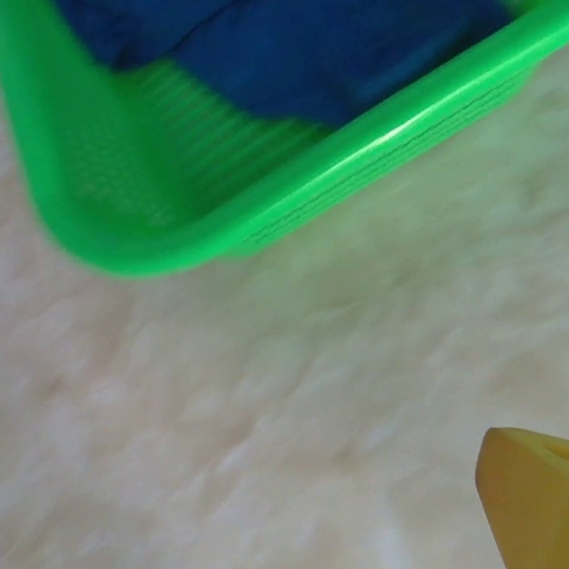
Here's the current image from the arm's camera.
To bring the jaws onto the crumpled blue garment near <326, 34> vertically in the wrist view, the gripper should travel 63 millimeters up.
In this image, the depth of the crumpled blue garment near <326, 34> is roughly 278 millimeters.
The side-to-side move that centers the gripper on the crumpled blue garment near <326, 34> is 57 millimeters to the right.
